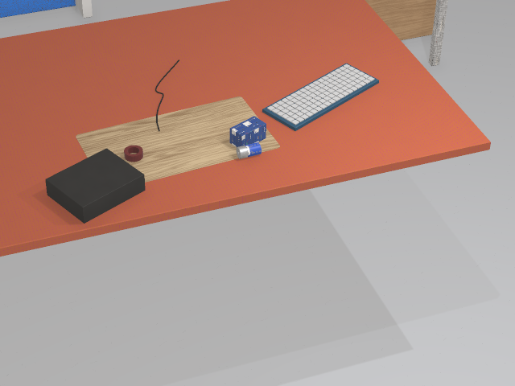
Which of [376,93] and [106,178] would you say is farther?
[376,93]

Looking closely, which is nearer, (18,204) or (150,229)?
(18,204)

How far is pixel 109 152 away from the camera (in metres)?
3.088

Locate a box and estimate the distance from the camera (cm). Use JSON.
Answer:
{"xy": [95, 185], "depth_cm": 297.7}

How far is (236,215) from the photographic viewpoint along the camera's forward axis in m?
4.448

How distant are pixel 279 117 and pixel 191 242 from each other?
1137 millimetres

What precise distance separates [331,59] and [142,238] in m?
1.155

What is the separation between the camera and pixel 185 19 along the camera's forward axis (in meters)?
3.741

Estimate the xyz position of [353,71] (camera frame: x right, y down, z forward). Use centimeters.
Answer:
(28.6, -36.0, 348.9)

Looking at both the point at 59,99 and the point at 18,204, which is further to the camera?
the point at 59,99

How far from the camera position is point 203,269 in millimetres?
4204

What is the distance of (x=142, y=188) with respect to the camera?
3.039 m

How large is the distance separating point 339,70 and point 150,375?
3.827 ft

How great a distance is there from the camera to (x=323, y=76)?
3.462 meters

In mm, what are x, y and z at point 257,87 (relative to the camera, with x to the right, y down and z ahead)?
(-1, -311, 3443)

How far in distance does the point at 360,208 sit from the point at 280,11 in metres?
1.005

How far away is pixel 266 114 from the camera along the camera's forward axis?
3.329 metres

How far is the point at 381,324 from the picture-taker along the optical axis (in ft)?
13.135
